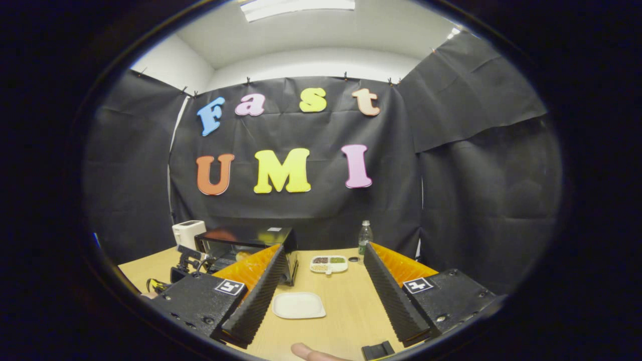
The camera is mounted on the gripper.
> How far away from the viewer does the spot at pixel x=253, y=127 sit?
96.9 cm
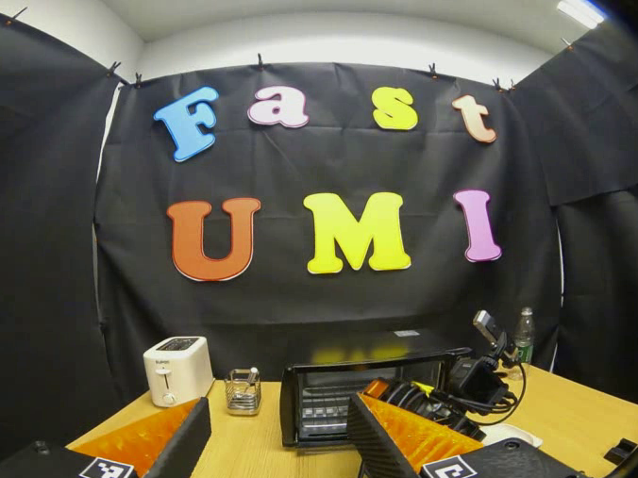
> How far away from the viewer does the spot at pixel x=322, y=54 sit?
108.2 cm
